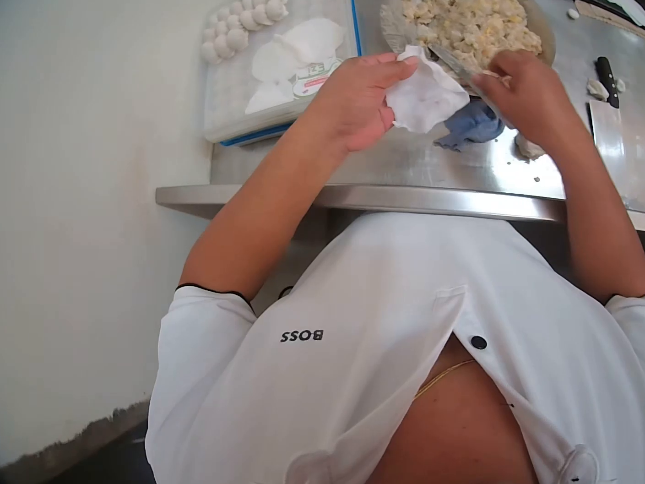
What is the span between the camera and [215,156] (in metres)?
0.575

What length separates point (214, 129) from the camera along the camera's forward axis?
45.8 cm

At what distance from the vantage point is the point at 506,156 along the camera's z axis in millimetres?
384

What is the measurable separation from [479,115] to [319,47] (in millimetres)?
288

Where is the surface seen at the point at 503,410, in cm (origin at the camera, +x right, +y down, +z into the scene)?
(10.1, 10.1, 11.7)

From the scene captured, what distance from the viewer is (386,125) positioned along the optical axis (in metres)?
0.271

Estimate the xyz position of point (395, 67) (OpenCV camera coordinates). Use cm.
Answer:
(6.2, -15.7, 21.3)

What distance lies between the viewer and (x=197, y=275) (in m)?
0.287

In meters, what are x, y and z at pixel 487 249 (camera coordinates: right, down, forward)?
(0.150, 0.008, 0.225)

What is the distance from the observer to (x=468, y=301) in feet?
0.577

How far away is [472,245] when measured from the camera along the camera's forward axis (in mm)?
232

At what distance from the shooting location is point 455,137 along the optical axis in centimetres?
40.0

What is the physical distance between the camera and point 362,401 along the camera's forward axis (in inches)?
5.38
